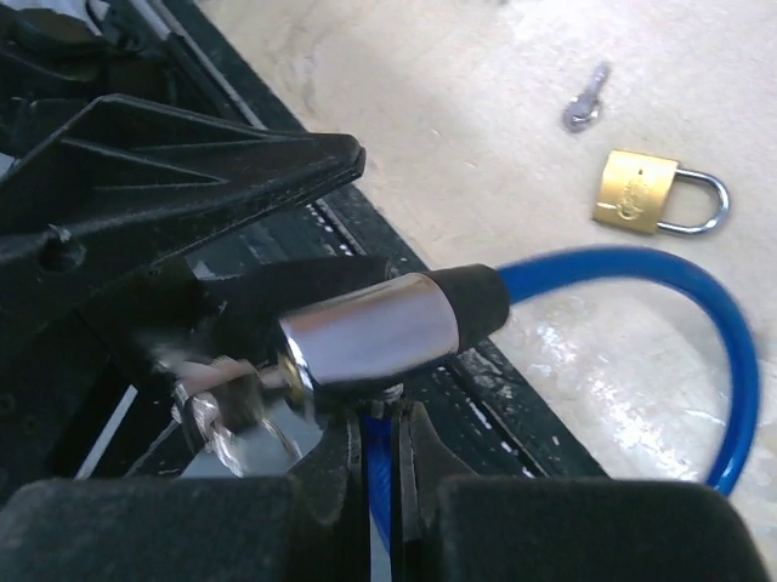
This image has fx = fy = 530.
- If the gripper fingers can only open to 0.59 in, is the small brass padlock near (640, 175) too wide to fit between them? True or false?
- true
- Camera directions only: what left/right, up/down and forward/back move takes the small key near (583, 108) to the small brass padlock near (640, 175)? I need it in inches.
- 0.9 in right, then 1.5 in down, then 0.6 in back
